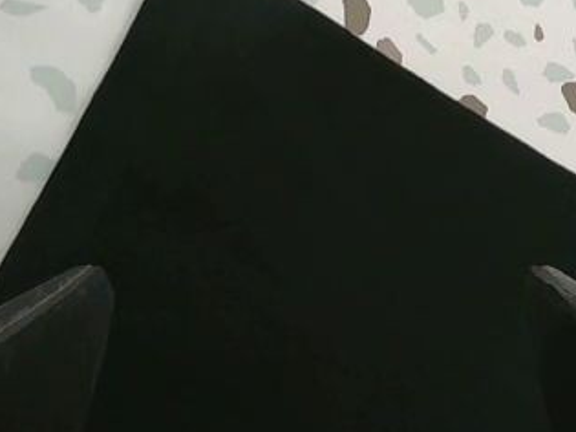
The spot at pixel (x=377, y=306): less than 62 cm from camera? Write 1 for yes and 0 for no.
1

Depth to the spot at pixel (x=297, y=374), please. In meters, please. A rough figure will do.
About 0.24 m from the camera.

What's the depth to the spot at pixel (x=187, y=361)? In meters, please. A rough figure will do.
Close to 0.23 m.

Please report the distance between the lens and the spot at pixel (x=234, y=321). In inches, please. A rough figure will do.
9 in from the camera.

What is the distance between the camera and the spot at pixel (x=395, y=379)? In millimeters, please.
It's roughly 252 mm from the lens.

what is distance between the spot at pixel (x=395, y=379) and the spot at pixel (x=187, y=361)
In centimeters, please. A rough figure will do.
That's roughly 7 cm.

